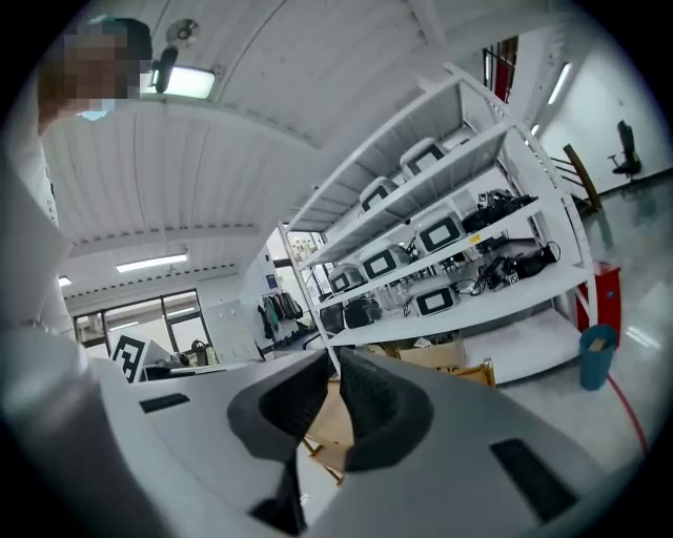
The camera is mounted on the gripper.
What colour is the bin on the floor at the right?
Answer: blue
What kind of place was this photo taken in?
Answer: a workshop or lab
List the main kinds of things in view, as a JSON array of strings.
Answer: ["shelving unit", "white devices with dark-framed fronts", "black equipment", "bin", "office chair", "hanging clothes", "ceiling lights", "windows", "gripper"]
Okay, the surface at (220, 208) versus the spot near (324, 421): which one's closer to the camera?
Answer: The spot near (324, 421)
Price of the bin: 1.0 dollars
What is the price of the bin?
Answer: 1.0 dollars
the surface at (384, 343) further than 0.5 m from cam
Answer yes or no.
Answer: Yes
